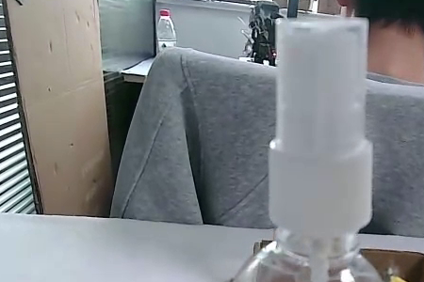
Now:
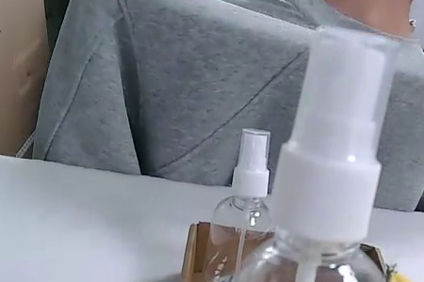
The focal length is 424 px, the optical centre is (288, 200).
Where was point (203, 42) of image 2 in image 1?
[252, 98]
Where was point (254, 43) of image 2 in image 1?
hidden
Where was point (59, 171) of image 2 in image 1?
[136, 219]
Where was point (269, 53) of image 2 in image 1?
hidden
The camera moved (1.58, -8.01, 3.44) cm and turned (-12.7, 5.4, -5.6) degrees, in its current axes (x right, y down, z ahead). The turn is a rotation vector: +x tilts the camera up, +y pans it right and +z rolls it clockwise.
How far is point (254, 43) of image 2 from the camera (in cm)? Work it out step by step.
Same point in image 1: hidden, so can't triangulate
Depth ~ 43.8 cm
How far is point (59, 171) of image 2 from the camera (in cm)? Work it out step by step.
Same point in image 1: (136, 219)
Lens distortion: small
Without the rotation = (136, 219) rotated by (12.7, -5.4, 5.6) degrees = (89, 105)
Shift in y = 105 - 171 = -66 px
Pixels from centre = 105 - 200 = -95 px
Depth = (focal length * move down - pixels from centre * move ahead) / shift = (424 * (-8.01) - (-95) * 3.44) / (-66) = (-3396.24 - (-326.8)) / (-66) = -3069.44 / (-66) = 46.5 cm
